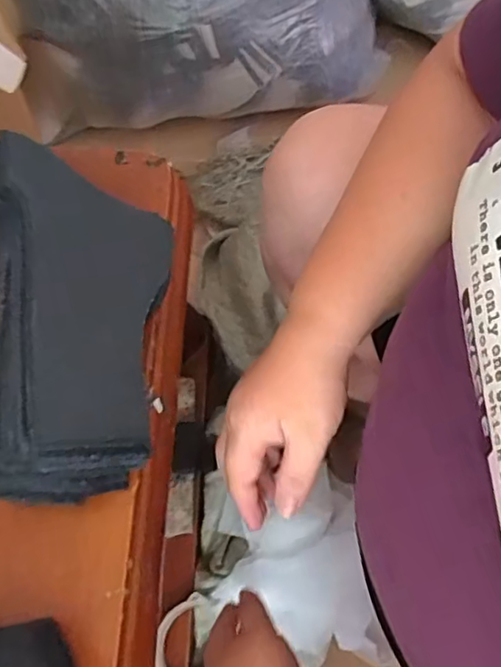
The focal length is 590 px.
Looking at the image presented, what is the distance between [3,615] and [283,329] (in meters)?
0.218

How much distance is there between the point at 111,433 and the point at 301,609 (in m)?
0.355

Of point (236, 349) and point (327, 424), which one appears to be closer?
point (327, 424)

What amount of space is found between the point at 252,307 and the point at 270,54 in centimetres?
36.3

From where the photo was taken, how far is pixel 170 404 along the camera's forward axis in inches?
16.17

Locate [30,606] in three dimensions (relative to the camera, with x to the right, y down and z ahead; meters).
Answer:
(-0.118, 0.146, 0.336)

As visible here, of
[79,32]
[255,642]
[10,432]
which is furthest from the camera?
[79,32]

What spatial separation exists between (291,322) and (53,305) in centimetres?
14.4

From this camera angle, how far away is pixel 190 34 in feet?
2.415

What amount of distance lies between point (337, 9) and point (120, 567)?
2.582ft

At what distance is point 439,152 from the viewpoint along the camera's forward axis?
342 mm

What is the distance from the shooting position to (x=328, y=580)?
1.903 ft

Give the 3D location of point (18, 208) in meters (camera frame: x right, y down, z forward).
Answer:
(-0.149, -0.081, 0.377)

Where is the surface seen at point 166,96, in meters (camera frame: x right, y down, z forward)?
(-0.120, -0.340, 0.819)

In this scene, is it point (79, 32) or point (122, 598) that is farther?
point (79, 32)

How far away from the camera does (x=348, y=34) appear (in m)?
0.838

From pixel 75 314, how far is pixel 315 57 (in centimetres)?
62.9

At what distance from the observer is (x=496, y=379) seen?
22.4 centimetres

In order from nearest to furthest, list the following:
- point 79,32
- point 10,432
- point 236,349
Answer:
point 10,432
point 236,349
point 79,32

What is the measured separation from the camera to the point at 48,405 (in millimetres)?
333

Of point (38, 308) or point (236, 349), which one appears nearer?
point (38, 308)

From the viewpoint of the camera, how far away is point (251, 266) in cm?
70.9

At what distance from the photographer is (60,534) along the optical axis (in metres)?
0.347
